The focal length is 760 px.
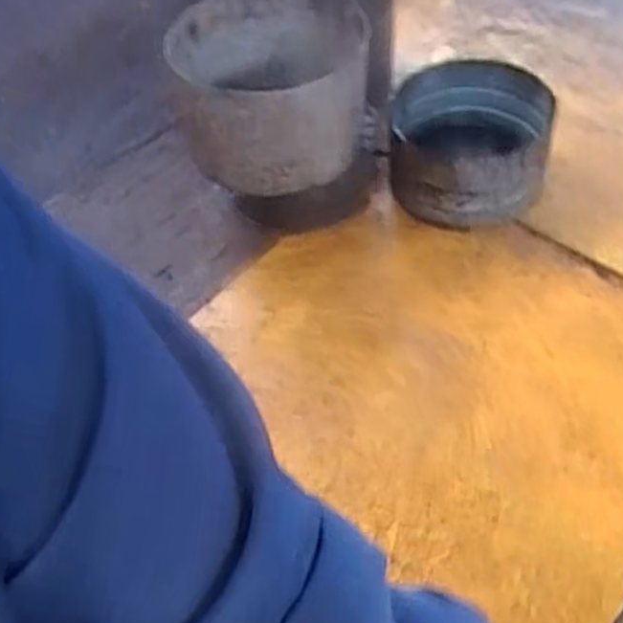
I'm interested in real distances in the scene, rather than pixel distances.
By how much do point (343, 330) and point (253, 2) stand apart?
533mm

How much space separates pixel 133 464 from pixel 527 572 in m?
0.718

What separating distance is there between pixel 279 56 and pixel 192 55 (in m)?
0.145

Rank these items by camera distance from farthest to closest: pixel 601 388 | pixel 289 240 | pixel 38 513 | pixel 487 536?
pixel 289 240
pixel 601 388
pixel 487 536
pixel 38 513

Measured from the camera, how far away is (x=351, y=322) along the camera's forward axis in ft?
3.590

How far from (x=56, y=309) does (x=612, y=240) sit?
1.032 metres

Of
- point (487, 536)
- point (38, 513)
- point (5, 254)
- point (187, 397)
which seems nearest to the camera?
point (5, 254)

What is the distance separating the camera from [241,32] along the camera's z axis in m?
1.215

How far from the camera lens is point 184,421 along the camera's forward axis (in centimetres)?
26.2

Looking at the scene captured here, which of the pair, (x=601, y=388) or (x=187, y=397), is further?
(x=601, y=388)

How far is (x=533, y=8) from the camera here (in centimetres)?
150.5

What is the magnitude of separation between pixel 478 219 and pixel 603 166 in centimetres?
24.7

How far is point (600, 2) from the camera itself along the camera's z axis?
1438 millimetres

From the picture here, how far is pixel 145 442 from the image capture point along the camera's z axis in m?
0.249

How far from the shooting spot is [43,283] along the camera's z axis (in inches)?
7.97

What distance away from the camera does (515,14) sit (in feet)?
4.921

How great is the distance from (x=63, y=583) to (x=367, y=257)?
94.4cm

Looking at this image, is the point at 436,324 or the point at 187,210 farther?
the point at 187,210

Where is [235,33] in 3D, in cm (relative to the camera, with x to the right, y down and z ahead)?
(-12.2, -44.9, 121.8)

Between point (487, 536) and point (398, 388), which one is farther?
point (398, 388)

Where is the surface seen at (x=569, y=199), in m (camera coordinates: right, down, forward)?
(0.401, -0.174, 1.168)

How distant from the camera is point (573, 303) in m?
1.066

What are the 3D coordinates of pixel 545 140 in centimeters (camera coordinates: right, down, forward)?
(36.2, -26.5, 116.1)
